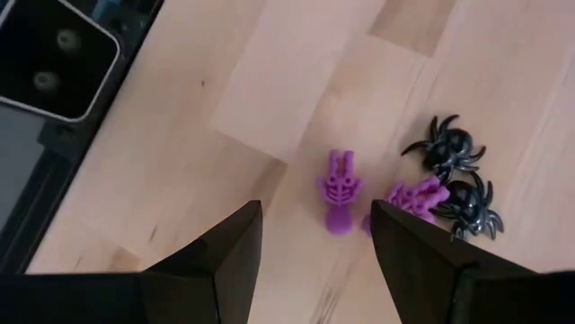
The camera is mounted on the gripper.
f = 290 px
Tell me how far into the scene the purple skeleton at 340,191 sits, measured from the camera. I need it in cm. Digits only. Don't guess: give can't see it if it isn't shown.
12.3
